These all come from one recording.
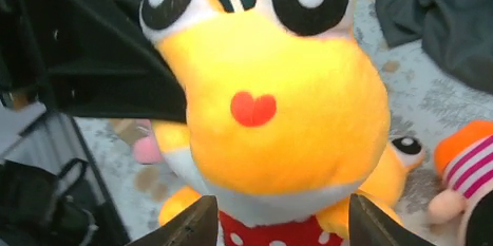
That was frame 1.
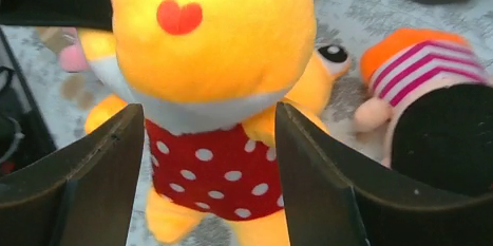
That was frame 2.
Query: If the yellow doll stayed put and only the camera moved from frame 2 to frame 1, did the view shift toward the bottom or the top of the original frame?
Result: The top.
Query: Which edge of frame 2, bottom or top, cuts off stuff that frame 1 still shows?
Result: Top.
